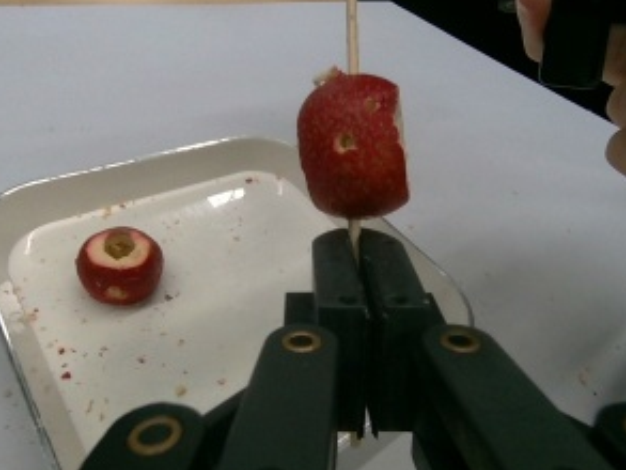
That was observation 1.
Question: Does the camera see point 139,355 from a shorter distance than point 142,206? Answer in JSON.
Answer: {"estimate": true}

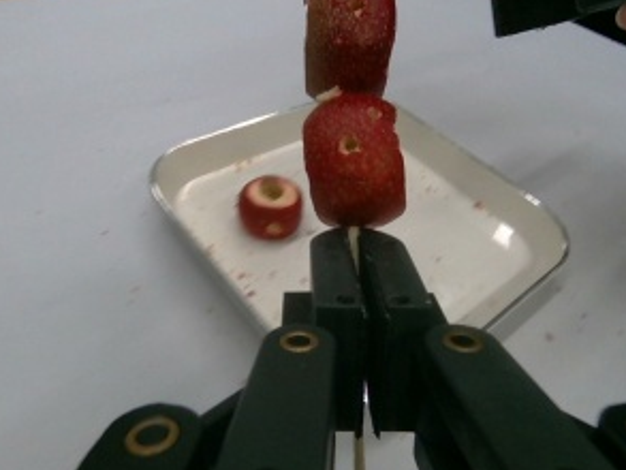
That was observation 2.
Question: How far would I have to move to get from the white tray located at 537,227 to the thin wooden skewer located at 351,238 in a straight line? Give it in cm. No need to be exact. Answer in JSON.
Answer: {"estimate_cm": 16}

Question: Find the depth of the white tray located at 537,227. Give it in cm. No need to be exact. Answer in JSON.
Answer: {"estimate_cm": 22}

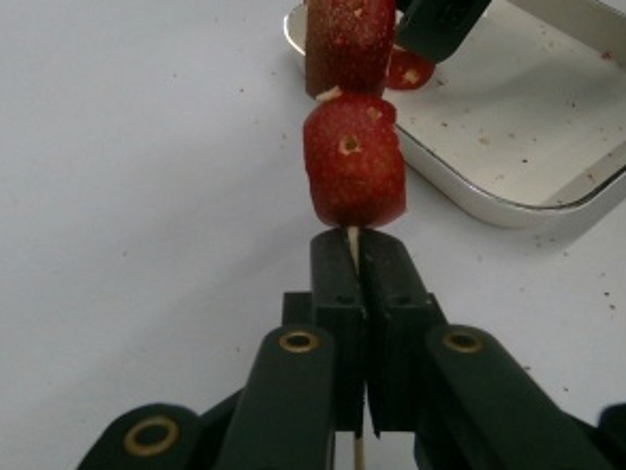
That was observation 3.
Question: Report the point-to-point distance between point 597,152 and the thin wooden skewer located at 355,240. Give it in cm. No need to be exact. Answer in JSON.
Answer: {"estimate_cm": 15}

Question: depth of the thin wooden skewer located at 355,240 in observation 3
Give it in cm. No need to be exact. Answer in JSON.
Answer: {"estimate_cm": 10}

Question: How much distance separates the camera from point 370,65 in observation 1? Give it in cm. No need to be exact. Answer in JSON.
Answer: {"estimate_cm": 40}

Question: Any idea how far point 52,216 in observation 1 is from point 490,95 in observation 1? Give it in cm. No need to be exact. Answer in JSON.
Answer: {"estimate_cm": 36}

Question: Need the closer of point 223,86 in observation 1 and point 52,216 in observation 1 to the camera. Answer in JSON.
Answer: {"estimate": "point 52,216 in observation 1"}

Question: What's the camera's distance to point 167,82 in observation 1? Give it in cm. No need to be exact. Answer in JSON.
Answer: {"estimate_cm": 31}

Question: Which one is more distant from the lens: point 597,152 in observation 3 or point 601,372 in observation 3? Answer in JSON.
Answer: {"estimate": "point 597,152 in observation 3"}

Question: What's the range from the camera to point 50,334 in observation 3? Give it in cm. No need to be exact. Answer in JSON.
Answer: {"estimate_cm": 13}

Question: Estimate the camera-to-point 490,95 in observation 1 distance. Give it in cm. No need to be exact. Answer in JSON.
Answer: {"estimate_cm": 41}

